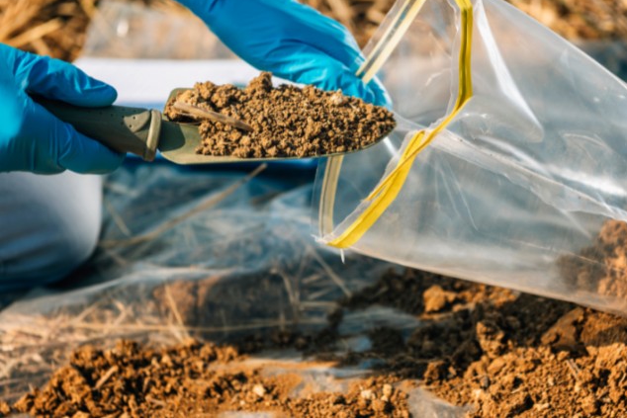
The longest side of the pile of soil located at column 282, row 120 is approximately 6.7 inches.
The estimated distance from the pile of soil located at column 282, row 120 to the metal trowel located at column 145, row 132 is 4.0 inches.
